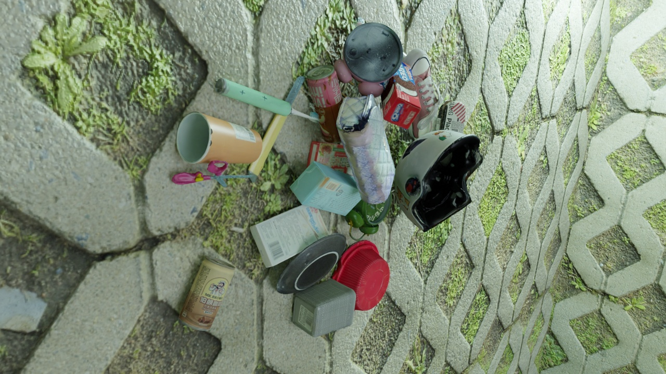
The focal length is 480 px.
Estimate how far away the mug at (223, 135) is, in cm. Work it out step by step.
Edge pixels: (175, 139), (262, 139)
True span across the line of sight ~ 13.8 cm
Apparent span = 262 - 175 = 87 px
Distance = focal length * true span / apparent span = 480 * 13.8 / 87 = 76.1 cm
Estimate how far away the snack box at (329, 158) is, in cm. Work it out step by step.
Edge pixels: (306, 162), (352, 172)
True span across the line of sight ~ 9.9 cm
Apparent span = sqrt((352 - 306)**2 + (172 - 162)**2) = 47 px
Distance = focal length * true span / apparent span = 480 * 9.9 / 47 = 101.1 cm
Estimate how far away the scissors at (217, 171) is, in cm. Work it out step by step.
Edge pixels: (174, 175), (256, 179)
True span across the line of sight ~ 13.1 cm
Apparent span = sqrt((256 - 174)**2 + (179 - 175)**2) = 82 px
Distance = focal length * true span / apparent span = 480 * 13.1 / 82 = 76.7 cm
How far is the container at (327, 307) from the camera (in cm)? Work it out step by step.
Edge pixels: (292, 308), (354, 307)
True span across the line of sight ~ 13.7 cm
Apparent span = sqrt((354 - 292)**2 + (308 - 307)**2) = 62 px
Distance = focal length * true span / apparent span = 480 * 13.7 / 62 = 106.1 cm
